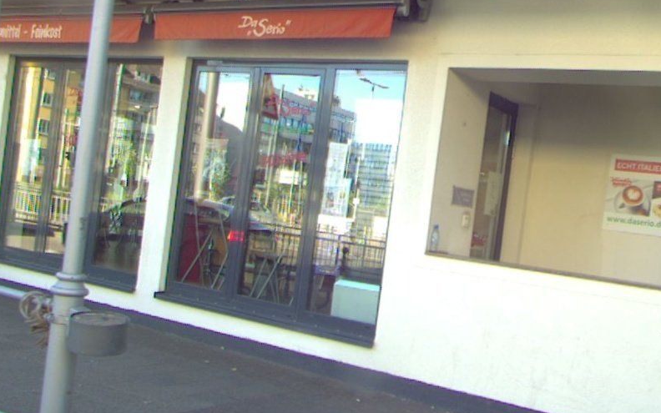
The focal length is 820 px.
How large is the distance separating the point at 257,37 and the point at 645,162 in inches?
151

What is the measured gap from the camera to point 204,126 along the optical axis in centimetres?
890

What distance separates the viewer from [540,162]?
8.39 metres

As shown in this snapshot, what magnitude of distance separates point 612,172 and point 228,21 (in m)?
3.93

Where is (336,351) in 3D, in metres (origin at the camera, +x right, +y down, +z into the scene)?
(0.07, 1.22, 7.23)

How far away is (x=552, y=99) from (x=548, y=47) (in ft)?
7.13

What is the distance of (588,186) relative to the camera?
317 inches

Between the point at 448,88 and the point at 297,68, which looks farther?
the point at 297,68

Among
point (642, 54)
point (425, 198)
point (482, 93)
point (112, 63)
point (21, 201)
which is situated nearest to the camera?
point (642, 54)

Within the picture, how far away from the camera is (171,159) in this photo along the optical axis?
867cm

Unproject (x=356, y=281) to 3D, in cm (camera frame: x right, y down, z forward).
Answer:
(25, 64, 736)

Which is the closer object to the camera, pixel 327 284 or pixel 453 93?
pixel 453 93

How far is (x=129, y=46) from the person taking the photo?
9.02 m

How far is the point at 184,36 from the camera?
8101mm

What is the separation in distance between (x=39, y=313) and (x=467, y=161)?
4.84 meters

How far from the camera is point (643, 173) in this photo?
7.71 metres

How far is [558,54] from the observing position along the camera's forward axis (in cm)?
619

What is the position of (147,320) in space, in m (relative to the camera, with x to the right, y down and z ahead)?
(-1.85, 1.13, 8.69)

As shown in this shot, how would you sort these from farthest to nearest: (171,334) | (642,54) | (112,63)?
1. (112,63)
2. (171,334)
3. (642,54)

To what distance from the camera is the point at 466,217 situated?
7294 millimetres

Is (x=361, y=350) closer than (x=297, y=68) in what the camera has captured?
Yes

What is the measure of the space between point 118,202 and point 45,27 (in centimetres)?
613

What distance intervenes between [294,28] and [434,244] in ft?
7.23
